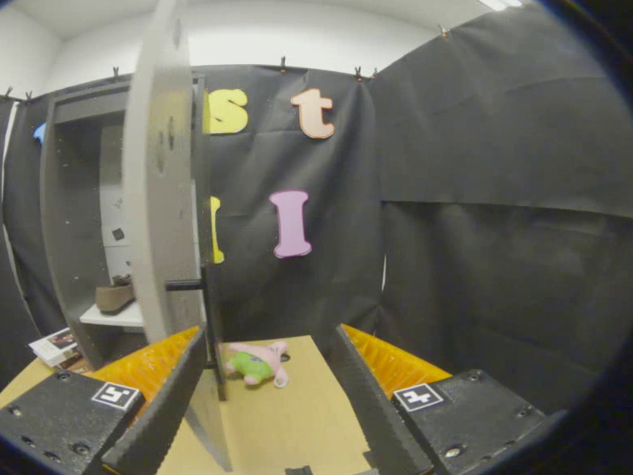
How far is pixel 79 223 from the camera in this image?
47.3 centimetres

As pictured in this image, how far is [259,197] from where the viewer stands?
100.7 centimetres

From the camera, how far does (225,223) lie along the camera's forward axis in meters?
1.00

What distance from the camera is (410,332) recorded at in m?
0.97

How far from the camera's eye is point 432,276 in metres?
0.88

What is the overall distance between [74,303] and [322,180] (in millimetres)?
992

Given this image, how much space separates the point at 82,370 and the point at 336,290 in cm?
110.0

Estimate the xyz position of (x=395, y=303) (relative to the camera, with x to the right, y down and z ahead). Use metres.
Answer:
(0.353, 0.322, 1.065)

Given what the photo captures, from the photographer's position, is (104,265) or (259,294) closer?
(104,265)

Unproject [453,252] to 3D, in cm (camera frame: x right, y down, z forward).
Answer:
(46.4, 6.1, 78.1)

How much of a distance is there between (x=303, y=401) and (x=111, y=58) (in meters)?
1.82

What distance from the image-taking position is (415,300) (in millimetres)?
958

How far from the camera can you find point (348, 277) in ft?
3.71

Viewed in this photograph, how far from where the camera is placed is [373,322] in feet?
3.89

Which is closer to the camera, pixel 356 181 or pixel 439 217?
pixel 439 217

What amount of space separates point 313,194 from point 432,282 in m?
0.61

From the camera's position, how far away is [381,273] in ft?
3.78

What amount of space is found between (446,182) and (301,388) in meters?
0.88

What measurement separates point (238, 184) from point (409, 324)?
0.96 meters

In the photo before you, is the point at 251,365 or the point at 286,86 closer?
the point at 251,365

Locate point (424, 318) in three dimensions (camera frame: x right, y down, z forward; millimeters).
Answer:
(432, 356, 909)
